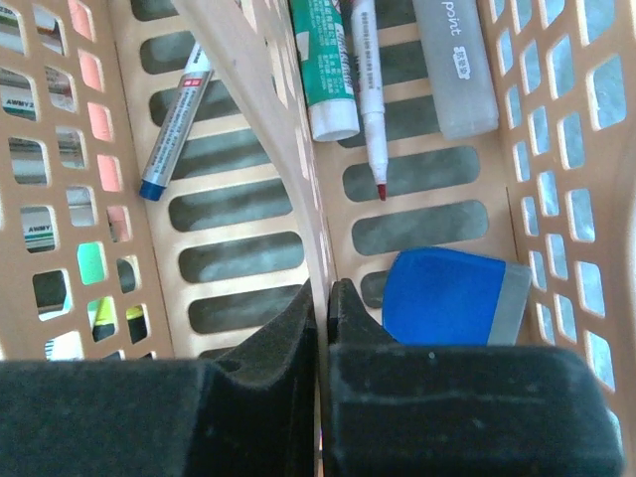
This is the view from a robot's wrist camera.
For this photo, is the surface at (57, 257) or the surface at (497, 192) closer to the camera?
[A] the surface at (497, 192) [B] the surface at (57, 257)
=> B
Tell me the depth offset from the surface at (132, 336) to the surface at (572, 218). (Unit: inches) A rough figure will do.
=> -2 inches.
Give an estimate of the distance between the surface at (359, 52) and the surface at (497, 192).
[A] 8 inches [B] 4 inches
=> B
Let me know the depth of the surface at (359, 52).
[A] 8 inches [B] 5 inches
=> A
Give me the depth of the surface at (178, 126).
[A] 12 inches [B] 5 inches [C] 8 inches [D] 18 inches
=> C
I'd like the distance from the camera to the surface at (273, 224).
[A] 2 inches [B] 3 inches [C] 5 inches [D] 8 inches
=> D
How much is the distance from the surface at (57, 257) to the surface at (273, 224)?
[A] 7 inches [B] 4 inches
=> B
